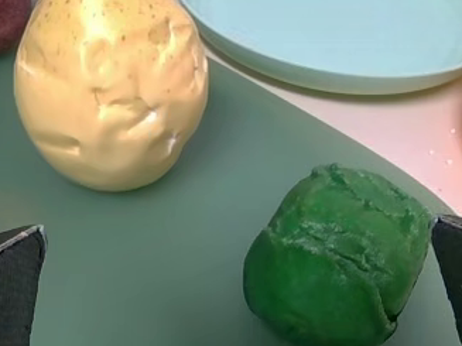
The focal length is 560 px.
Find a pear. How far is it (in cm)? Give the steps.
Pixel: (110, 65)
Edge pixels: (28, 22), (207, 95)
Size in the image = √((207 - 28)² + (95 - 22)²) = 193 px
Physical size ≈ 6.7 cm
Depth = focal length · physical size / size in the image = 560 · 6.7 / 193 = 19.4 cm
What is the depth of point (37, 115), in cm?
19.2
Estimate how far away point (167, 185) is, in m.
0.23
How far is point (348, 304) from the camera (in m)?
0.16
